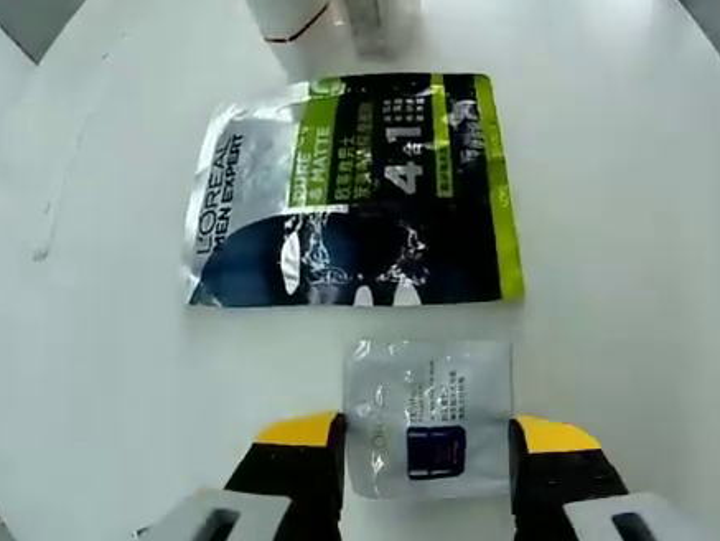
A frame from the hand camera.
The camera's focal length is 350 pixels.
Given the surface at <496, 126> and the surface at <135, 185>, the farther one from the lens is the surface at <135, 185>.
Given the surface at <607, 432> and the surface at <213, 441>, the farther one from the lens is the surface at <213, 441>.
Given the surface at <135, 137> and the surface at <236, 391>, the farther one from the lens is the surface at <135, 137>.
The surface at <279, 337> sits 14.3cm from the camera.
